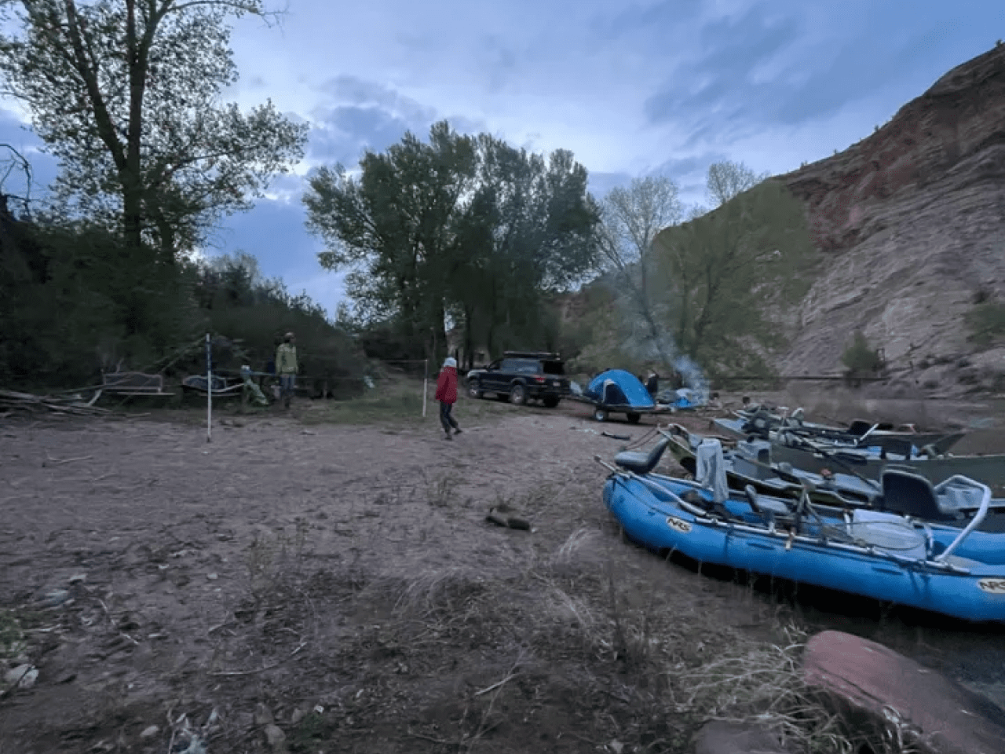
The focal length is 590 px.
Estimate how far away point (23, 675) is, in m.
3.31
